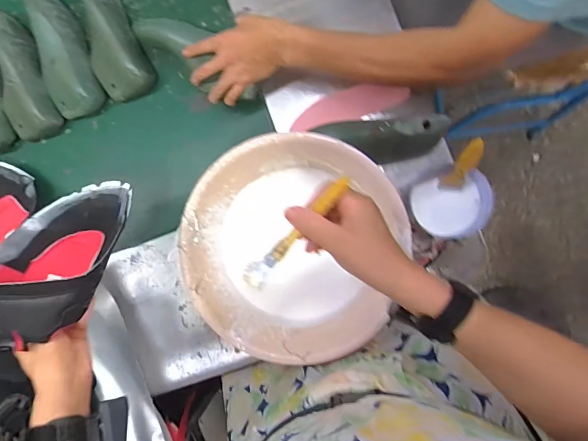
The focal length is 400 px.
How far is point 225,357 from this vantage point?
0.675 m

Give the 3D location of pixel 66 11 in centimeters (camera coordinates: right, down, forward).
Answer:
(-41.7, -38.3, 70.7)

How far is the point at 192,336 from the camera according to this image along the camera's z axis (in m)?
0.684

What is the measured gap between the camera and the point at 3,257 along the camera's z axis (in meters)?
0.490

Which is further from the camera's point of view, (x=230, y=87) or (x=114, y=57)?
(x=114, y=57)

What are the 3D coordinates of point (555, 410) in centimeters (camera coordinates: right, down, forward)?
(22.3, 16.3, 36.2)

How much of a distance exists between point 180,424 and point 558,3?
0.796m

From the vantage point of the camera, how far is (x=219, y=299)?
0.596 metres

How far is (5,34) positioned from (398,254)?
0.778 metres

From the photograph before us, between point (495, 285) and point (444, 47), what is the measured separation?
102.2 cm

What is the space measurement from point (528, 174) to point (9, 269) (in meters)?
1.422

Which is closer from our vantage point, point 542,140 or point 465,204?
point 465,204

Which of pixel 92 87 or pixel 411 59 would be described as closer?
pixel 411 59

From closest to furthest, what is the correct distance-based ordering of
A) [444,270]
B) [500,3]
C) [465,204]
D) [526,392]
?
1. [526,392]
2. [500,3]
3. [465,204]
4. [444,270]

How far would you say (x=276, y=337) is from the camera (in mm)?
588

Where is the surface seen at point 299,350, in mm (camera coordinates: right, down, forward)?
(6, 179, 556)

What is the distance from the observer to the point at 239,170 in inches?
23.33

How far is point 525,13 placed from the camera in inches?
18.89

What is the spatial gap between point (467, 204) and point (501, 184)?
895 mm

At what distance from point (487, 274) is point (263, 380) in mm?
992

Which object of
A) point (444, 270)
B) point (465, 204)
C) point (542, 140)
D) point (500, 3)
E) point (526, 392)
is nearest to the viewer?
point (526, 392)

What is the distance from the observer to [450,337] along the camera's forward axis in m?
0.382

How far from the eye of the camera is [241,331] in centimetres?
57.8
